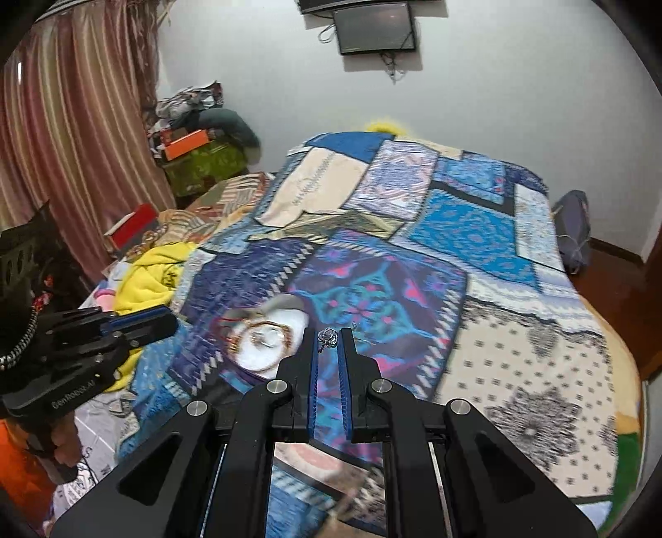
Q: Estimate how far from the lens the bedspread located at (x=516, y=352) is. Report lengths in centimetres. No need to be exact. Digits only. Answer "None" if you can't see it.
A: 20
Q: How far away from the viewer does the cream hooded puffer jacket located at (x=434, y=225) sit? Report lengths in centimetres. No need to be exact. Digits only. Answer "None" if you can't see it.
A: None
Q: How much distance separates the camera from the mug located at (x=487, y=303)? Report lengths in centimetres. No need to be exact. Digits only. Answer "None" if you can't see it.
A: None
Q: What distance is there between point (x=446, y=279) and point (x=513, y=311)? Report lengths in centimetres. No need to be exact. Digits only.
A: 9
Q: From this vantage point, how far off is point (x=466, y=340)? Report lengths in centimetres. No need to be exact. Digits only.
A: 22
